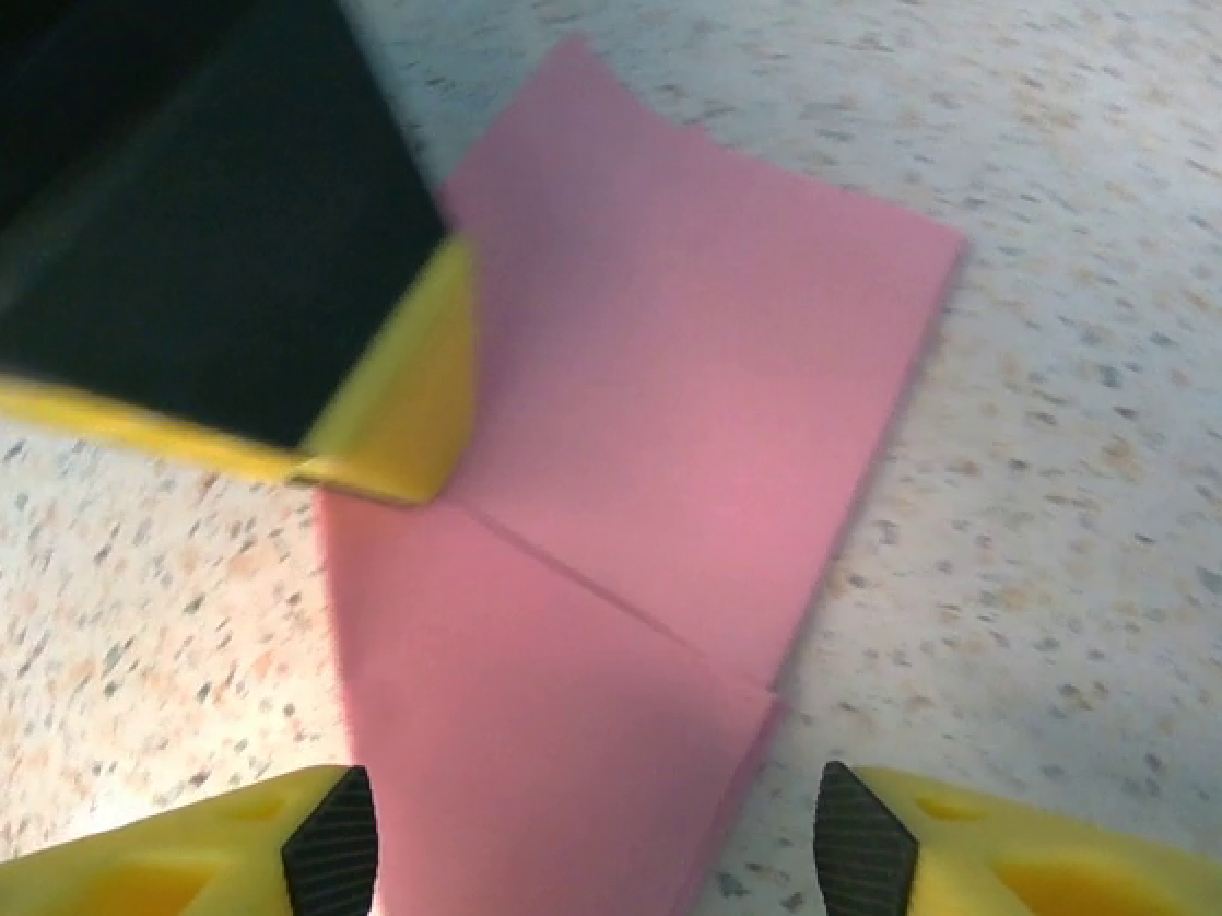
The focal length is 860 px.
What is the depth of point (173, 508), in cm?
17.2
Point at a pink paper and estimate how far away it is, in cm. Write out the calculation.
Pixel: (560, 757)
Endpoints: (355, 752), (759, 752)
Size in the image = 759 - 355 = 404 px
Real size ≈ 7.0 cm
Distance from the camera = focal length × real size / size in the image = 860 × 7.0 / 404 = 14.9 cm
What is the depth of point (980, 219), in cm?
17.2
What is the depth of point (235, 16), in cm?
8.9
